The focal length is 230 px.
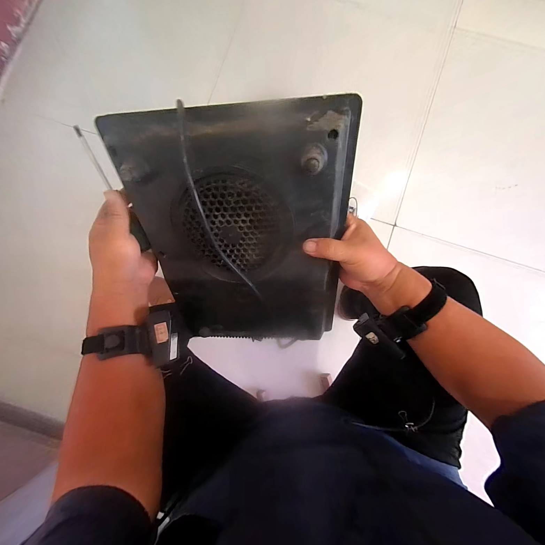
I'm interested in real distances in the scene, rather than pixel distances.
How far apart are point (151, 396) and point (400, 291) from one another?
33.4cm

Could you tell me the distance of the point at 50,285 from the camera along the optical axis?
4.350 ft

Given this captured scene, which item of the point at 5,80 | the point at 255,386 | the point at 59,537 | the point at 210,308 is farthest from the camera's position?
the point at 5,80

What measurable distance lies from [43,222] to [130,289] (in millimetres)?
1314

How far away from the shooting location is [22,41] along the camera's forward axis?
87.9cm

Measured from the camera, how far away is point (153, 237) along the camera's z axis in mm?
306

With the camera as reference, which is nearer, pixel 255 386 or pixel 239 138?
pixel 239 138

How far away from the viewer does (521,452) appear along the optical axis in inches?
8.09

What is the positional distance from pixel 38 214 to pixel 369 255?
1.54 metres

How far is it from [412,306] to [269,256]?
18.5cm

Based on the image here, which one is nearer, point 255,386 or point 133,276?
point 133,276

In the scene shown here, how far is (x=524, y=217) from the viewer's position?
1.02 metres

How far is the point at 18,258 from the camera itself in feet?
3.79

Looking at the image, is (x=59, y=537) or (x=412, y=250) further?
(x=412, y=250)

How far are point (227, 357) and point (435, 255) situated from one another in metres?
1.32

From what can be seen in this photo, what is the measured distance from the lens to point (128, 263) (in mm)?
300

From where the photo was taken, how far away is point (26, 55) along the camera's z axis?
88.4cm

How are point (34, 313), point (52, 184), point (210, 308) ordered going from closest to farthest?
1. point (210, 308)
2. point (52, 184)
3. point (34, 313)

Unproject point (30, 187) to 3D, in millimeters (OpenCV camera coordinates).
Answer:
(-1075, -377, 1027)

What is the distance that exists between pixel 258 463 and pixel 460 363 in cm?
24.5

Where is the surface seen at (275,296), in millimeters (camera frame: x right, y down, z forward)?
(4, 34, 332)

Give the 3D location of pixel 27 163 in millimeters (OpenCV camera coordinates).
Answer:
(-1049, -465, 988)

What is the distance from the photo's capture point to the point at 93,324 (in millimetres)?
292
